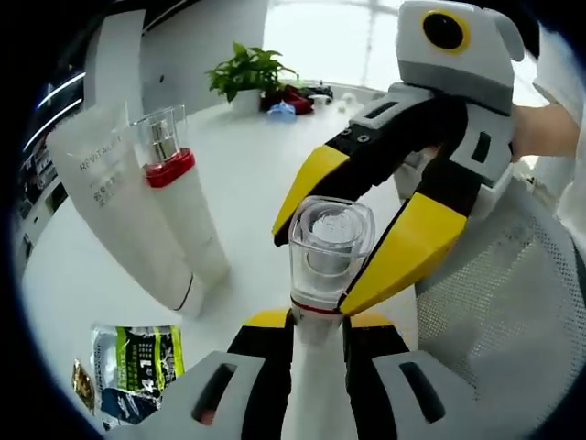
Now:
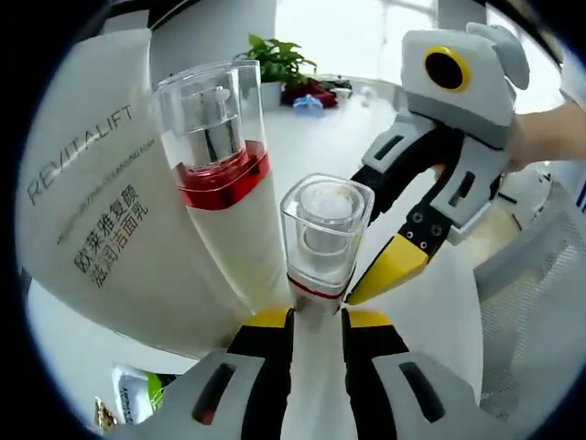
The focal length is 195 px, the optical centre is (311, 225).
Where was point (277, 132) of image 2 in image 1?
[251, 138]
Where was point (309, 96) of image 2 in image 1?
[282, 103]
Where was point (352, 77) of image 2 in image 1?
[335, 83]
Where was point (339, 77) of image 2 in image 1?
[321, 83]
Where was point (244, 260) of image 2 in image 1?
[179, 222]
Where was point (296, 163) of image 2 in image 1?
[257, 165]
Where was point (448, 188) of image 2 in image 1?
moved
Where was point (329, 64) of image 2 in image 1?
[313, 71]
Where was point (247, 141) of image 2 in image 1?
[181, 148]
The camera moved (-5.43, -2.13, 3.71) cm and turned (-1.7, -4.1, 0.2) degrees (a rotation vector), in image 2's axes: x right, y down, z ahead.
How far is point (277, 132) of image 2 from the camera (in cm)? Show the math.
Match in image 1: (251, 138)
Lens distortion: too large to triangulate
Depth ≈ 46.8 cm
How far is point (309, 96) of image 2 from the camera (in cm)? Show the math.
Match in image 1: (282, 103)
Lens distortion: too large to triangulate
Depth ≈ 57.4 cm
